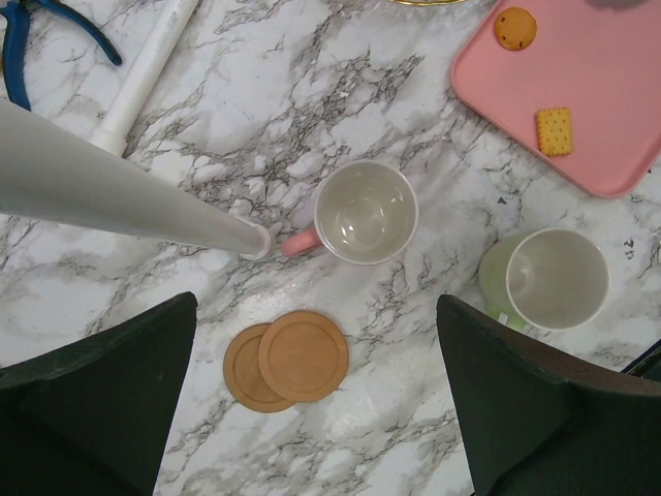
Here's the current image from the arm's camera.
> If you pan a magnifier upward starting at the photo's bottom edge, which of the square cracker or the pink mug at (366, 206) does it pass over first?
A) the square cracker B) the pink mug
B
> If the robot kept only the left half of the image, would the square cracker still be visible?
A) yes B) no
B
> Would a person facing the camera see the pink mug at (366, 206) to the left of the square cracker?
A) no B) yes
A
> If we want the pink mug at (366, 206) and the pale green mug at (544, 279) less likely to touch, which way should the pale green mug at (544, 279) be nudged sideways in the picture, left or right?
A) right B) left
A
